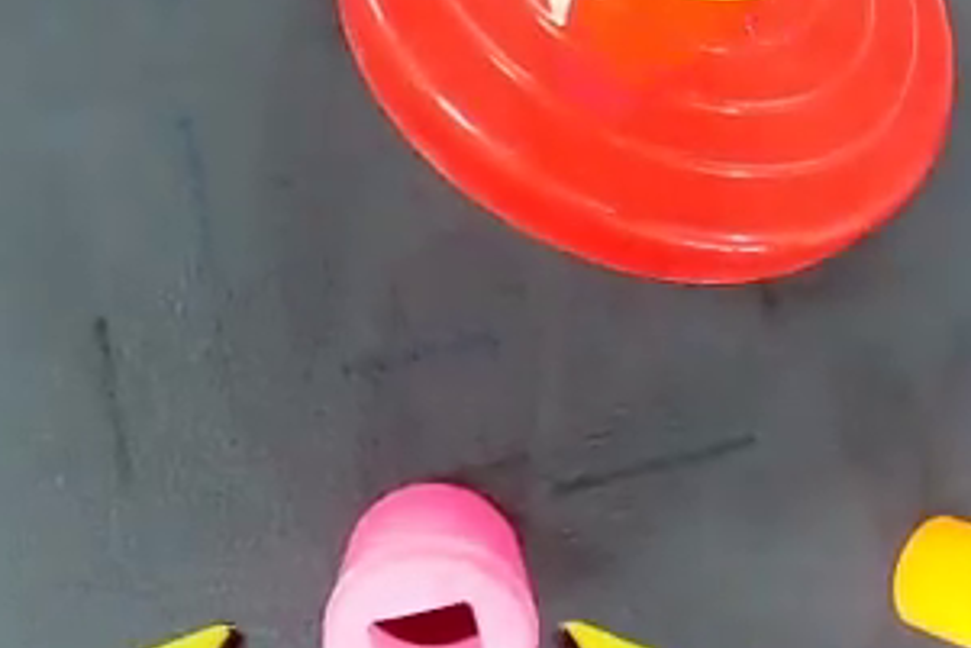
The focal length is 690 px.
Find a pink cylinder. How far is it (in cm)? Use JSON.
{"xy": [450, 559], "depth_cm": 10.4}
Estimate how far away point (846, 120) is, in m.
0.12
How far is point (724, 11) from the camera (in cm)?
12.4
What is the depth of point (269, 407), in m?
0.15
